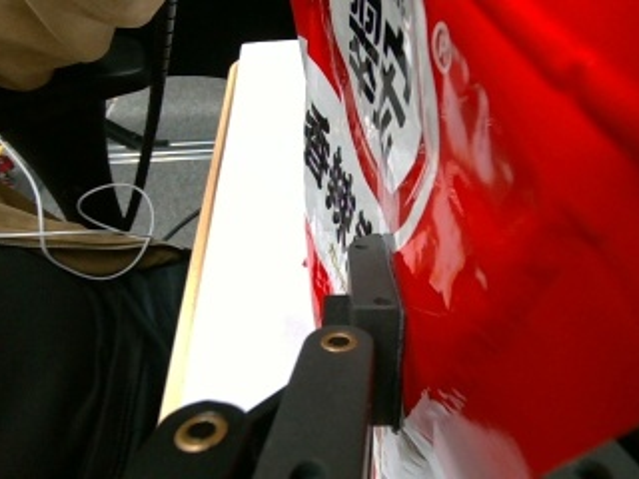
> Which object, point (x=404, y=152) or point (x=504, y=390), has more distance to the camera? Use a full sentence.
As for point (x=404, y=152) and point (x=504, y=390), the farther away is point (x=404, y=152).
> How far away from the viewer does point (x=184, y=182) sit, in cm? Use a full sentence.
Relative to the camera, point (x=184, y=182) sits at a depth of 130.4cm.
> Tell me the distance from the viewpoint to point (x=384, y=286). Give it in cm. Use a full sentence.
Point (x=384, y=286) has a depth from the camera of 8.8cm.
